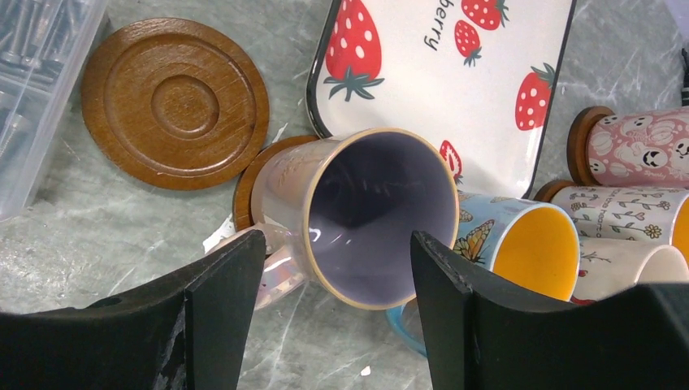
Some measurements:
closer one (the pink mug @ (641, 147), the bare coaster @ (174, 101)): the bare coaster
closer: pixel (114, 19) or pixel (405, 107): pixel (114, 19)
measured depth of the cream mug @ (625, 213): 327 millimeters
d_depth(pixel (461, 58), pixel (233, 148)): 97 millimeters
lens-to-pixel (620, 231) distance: 325 millimeters
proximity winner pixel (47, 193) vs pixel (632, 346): pixel (632, 346)
